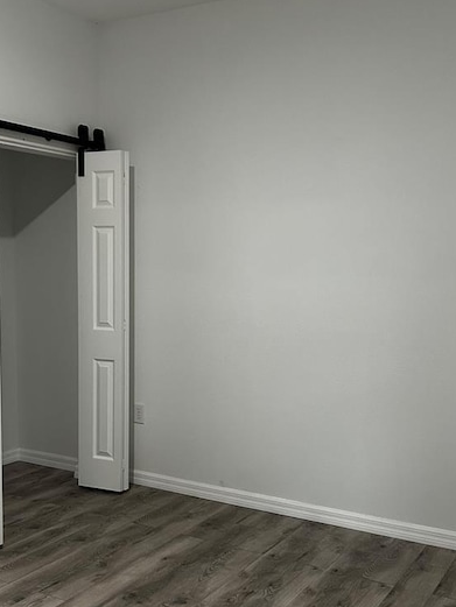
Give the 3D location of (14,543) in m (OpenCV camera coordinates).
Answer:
(-1.07, 1.21, 3.84)

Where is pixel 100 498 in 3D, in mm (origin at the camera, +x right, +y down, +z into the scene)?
(-754, 1157, 4587)

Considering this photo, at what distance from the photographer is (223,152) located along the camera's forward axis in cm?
451

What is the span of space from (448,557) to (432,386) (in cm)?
83

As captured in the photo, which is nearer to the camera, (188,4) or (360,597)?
(360,597)

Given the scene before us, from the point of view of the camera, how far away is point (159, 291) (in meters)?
4.75

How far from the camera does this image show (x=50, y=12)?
4.51 metres

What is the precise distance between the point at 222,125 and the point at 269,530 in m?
2.24

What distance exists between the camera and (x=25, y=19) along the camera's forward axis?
4327 mm

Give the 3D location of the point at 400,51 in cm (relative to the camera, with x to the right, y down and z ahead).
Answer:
(84, -122, 402)

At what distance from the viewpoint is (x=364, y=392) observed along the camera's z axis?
13.6 ft

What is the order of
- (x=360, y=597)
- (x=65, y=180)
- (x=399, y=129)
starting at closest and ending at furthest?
1. (x=360, y=597)
2. (x=399, y=129)
3. (x=65, y=180)

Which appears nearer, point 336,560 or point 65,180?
point 336,560

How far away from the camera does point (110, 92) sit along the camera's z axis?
16.0 feet

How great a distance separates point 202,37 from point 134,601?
3054mm

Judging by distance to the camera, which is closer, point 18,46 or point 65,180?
point 18,46

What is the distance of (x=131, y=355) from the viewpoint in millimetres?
4877

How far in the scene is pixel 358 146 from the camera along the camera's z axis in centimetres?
414

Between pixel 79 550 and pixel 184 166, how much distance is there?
2.24 m

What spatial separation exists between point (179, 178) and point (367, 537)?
2.26 meters

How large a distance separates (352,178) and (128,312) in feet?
5.05

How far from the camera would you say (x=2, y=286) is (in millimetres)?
5272

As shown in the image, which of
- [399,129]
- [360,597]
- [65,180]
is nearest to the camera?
[360,597]
